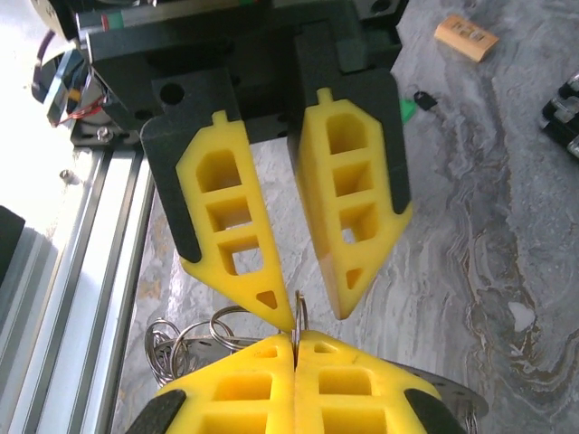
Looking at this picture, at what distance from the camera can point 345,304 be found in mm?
102

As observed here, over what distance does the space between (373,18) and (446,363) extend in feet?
0.750

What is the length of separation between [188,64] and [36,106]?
0.359m

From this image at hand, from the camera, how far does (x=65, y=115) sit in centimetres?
34.1

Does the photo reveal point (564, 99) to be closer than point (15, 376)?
No

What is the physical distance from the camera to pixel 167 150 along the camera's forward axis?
0.091 meters

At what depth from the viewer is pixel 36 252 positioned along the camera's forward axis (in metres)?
0.286

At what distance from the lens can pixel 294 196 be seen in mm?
307

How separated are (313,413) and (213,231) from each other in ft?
0.173

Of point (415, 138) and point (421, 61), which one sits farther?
point (421, 61)

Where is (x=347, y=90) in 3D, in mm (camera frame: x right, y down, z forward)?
(15, -34, 94)

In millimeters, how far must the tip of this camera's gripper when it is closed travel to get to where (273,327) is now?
170

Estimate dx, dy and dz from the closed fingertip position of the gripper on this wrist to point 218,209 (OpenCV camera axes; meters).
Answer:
(-0.021, -0.038, 0.004)

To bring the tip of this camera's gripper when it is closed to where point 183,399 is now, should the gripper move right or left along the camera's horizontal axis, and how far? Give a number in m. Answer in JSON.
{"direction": "left", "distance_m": 0.020}

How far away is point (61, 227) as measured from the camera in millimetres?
297

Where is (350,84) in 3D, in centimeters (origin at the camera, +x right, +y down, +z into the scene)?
(1.6, -3.6, 9.4)

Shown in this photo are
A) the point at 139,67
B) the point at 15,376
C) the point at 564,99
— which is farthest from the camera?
the point at 564,99

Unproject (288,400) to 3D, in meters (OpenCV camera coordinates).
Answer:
(0.000, 0.032, 0.061)

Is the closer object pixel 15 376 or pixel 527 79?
pixel 15 376

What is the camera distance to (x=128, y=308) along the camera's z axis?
0.268m

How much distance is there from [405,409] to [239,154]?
0.068 m

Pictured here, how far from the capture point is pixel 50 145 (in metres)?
0.336

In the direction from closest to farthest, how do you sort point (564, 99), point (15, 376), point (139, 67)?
point (139, 67) < point (15, 376) < point (564, 99)

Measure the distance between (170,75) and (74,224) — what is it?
25.5cm

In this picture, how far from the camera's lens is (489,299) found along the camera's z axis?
0.870 ft

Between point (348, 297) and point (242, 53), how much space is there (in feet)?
0.247

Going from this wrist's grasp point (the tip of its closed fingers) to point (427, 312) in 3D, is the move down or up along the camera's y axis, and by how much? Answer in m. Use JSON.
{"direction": "down", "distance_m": 0.035}
